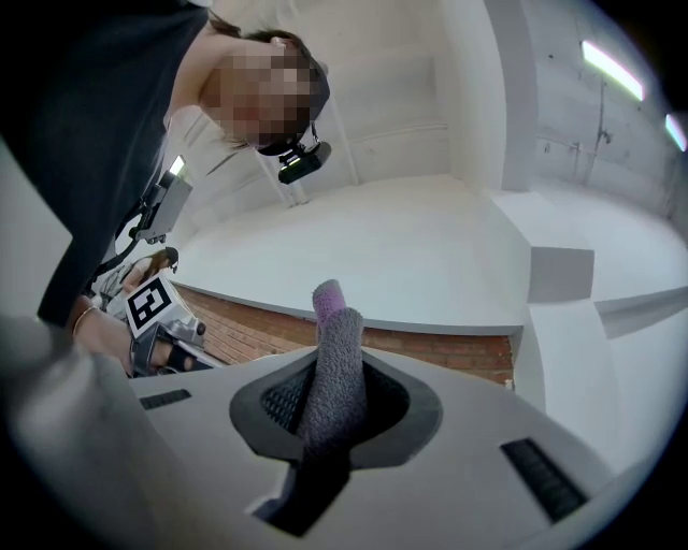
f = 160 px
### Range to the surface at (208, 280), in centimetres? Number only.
141.6

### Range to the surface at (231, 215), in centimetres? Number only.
277.0

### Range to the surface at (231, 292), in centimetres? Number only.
113.3

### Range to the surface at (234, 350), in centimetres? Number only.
90.8

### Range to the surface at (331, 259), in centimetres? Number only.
102.3

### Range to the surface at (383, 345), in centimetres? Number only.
69.0

